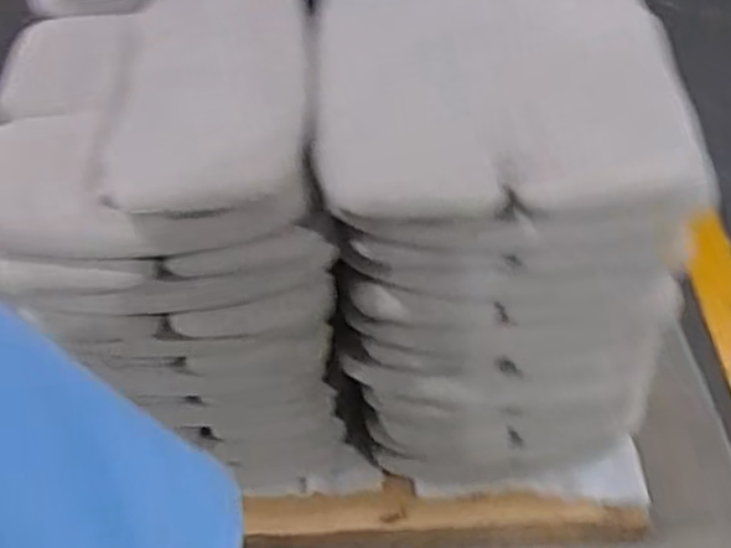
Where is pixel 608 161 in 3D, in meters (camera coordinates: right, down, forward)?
(0.253, -0.118, 0.815)

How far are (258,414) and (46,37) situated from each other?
2.115 feet

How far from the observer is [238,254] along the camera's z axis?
0.88m

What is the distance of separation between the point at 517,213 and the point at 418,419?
0.45m

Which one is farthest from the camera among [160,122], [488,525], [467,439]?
[488,525]

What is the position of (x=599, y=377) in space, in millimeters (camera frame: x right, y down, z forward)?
(314, 139, 1070)

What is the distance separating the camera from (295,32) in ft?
3.11

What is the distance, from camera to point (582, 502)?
1359 mm

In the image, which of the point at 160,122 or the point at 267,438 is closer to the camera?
the point at 160,122

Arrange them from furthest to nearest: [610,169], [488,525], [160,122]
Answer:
[488,525] → [160,122] → [610,169]

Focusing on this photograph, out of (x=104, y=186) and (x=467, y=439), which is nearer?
(x=104, y=186)

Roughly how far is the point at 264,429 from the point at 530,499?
19.20 inches

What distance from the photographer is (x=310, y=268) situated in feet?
3.09

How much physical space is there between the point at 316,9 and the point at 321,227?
30.2 centimetres

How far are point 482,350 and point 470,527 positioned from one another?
44.8cm

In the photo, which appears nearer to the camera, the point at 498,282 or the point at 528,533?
the point at 498,282

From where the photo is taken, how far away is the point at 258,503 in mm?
1326

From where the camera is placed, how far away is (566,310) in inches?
39.01

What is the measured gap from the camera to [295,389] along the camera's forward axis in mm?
1155

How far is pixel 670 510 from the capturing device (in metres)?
1.44

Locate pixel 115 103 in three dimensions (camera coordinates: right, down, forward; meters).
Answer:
(-0.327, -0.223, 0.970)

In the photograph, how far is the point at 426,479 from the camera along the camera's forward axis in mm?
1367

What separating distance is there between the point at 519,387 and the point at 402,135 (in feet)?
1.43
